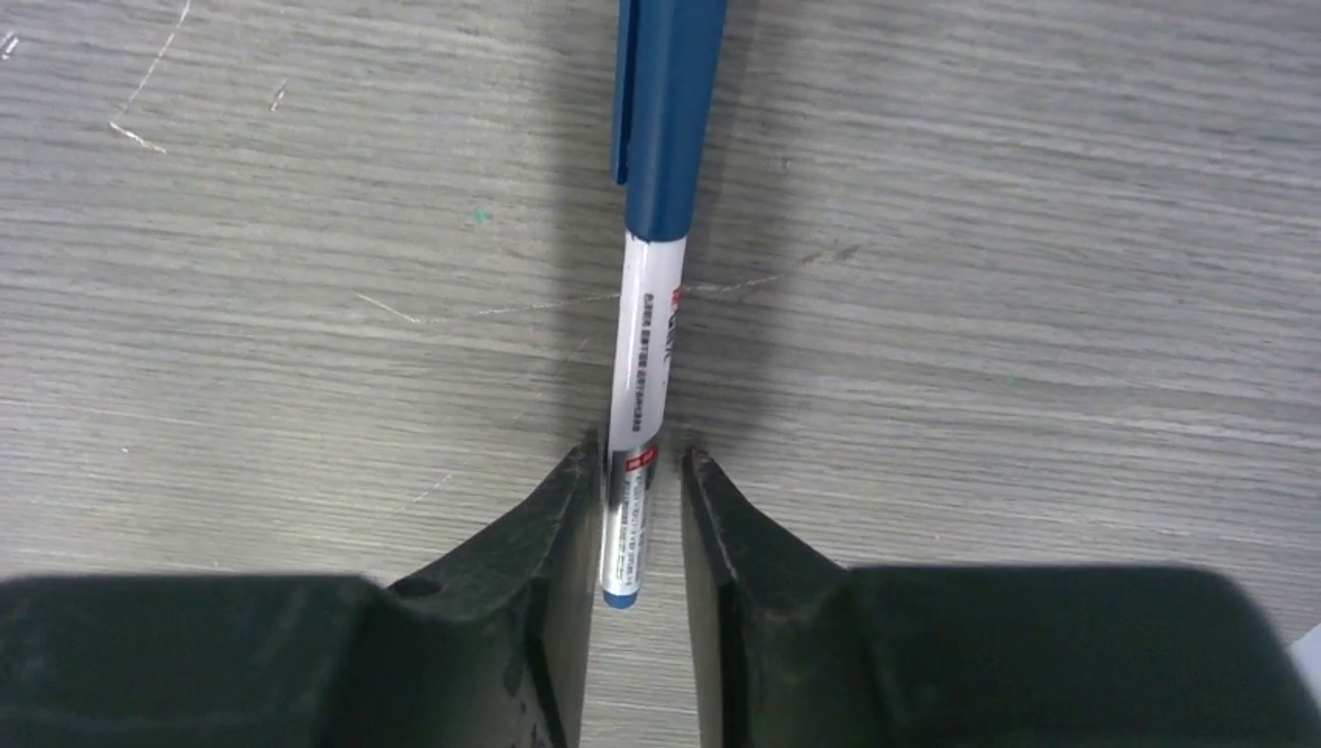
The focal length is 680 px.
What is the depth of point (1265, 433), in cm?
14.2
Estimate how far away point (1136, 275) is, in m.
0.120
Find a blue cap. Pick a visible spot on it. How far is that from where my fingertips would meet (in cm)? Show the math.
Where the fingertips would meet: pixel (638, 464), depth ≈ 14.9 cm
Blue cap: pixel (672, 30), depth ≈ 9.0 cm
Forward = object depth − fingertip depth = 9.0 − 14.9 = -5.9 cm
Right of the fingertips ≈ 0.6 cm
Down from the fingertips ≈ -6.5 cm
Total distance = √(forward² + right² + down²) = √((-5.9)² + 0.6² + (-6.5)²) = 8.8 cm
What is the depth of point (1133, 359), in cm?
13.1
